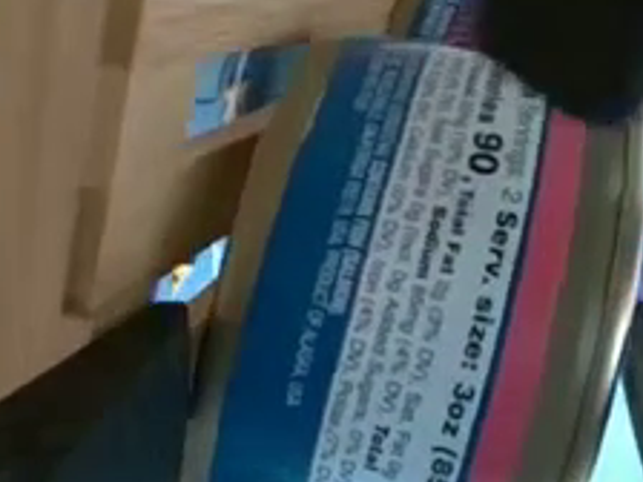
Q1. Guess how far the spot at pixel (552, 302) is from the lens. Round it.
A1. Roughly 10 centimetres from the viewpoint.

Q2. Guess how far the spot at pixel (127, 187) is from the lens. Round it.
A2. Roughly 11 centimetres from the viewpoint.

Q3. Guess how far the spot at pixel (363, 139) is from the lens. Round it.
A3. Roughly 11 centimetres from the viewpoint.

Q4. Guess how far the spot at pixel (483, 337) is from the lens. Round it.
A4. Roughly 10 centimetres from the viewpoint.

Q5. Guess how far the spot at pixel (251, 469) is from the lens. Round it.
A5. Roughly 10 centimetres from the viewpoint.

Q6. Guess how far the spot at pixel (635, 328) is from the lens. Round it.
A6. Roughly 11 centimetres from the viewpoint.

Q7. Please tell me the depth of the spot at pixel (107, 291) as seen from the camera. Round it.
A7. Around 11 centimetres.

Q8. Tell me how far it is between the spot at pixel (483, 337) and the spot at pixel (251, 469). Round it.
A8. 3 centimetres or so.

